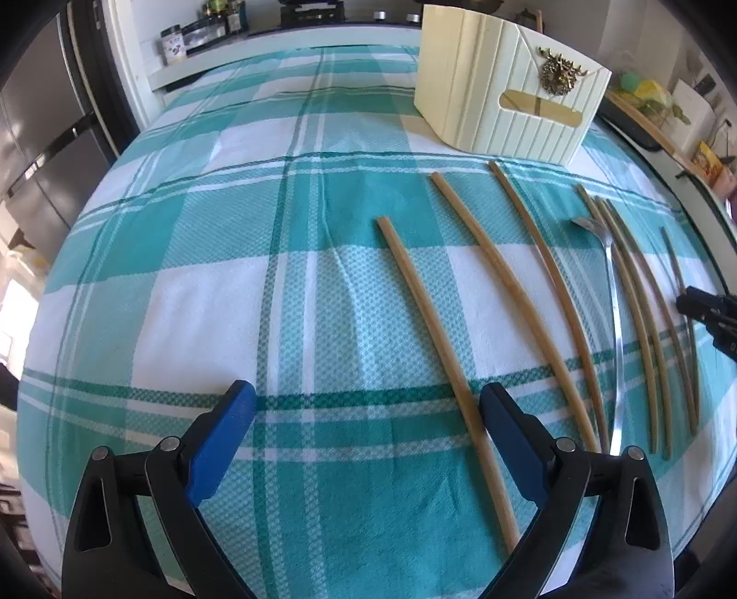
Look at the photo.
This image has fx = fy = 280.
- Would the spot at pixel (535, 321) be farther from the viewpoint than the spot at pixel (322, 459)? True or false?
- true
- Is the spot at pixel (213, 88) nearer the camera than the spot at pixel (162, 216) is? True or false?
- false
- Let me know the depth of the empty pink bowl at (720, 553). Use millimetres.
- There isn't an empty pink bowl in this view.
- Does the photo show a teal checked cloth? True or false?
- true
